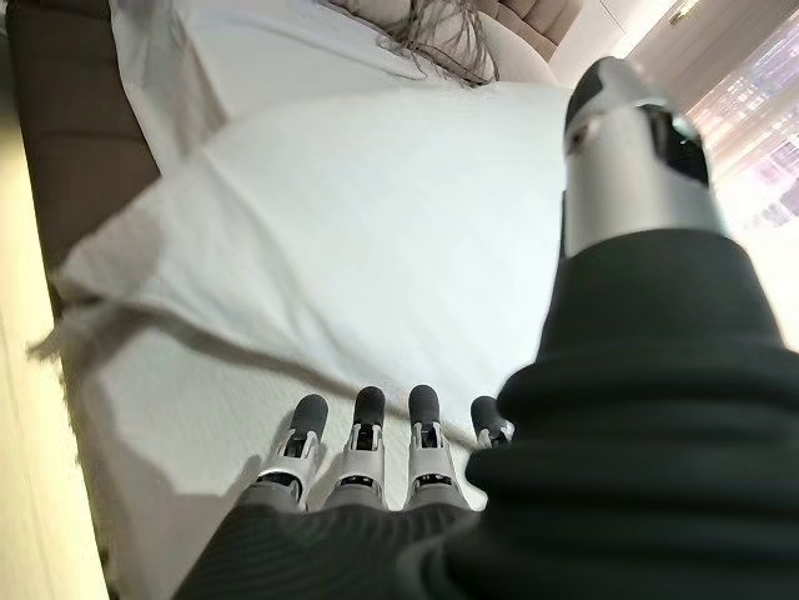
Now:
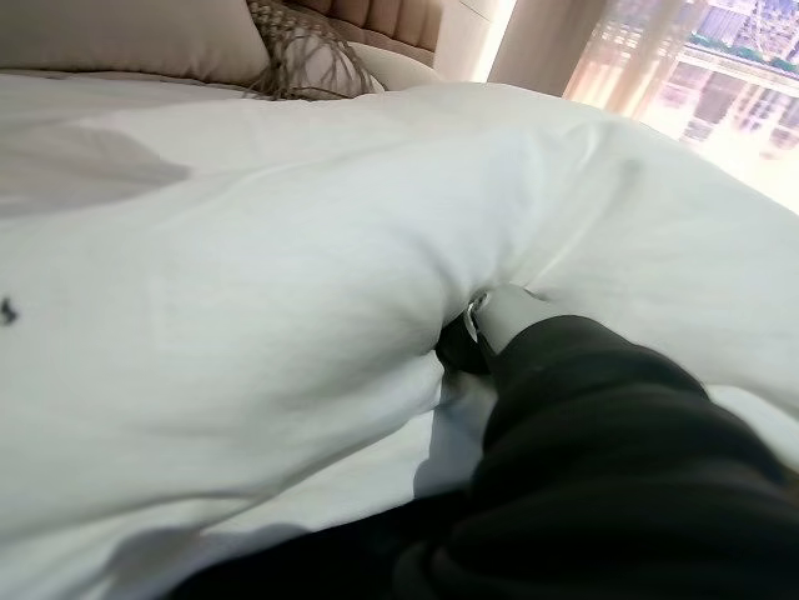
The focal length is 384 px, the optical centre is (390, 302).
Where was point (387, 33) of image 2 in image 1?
[520, 12]
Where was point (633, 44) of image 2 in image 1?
[753, 107]
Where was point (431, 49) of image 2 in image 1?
[555, 42]
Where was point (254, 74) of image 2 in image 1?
[393, 19]
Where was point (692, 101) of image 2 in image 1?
[784, 184]
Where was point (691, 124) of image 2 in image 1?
[772, 205]
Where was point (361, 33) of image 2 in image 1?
[496, 6]
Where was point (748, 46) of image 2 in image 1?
out of view
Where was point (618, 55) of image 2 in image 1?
[734, 112]
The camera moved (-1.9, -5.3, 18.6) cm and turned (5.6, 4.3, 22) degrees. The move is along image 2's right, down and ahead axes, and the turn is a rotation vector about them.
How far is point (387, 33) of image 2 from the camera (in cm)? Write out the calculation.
Same point in image 1: (520, 12)
Lens distortion: small
Corrected for the turn = (520, 12) rotated by (-5.6, -4.3, -22) degrees = (381, 50)
Disparity in y = 50 - 33 = 17 px
Pixels from centre = 50 - 302 = -252 px
Depth = (focal length * move down - pixels from centre * move ahead) / disparity = (384 * (-5.3) - (-252) * 18.6) / 17 = (-2035.2 - (-4687.2)) / 17 = 2652 / 17 = 156.0 cm
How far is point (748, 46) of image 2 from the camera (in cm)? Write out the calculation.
Same point in image 1: out of view, so can't triangulate
Depth by eye ≈ 167.1 cm
